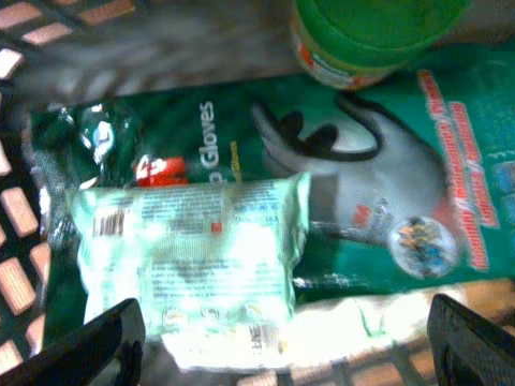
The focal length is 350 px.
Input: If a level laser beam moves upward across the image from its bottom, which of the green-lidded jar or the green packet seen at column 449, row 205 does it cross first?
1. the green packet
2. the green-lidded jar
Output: 1. the green packet
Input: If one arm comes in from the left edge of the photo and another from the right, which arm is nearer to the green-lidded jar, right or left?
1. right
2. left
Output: 1. right
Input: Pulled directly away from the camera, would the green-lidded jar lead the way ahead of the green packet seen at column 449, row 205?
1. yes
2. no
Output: 2. no
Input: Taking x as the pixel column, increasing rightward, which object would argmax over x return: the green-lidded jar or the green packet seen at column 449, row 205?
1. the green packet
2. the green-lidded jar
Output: 1. the green packet
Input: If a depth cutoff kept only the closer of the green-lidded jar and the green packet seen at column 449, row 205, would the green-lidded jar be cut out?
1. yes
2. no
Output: 2. no
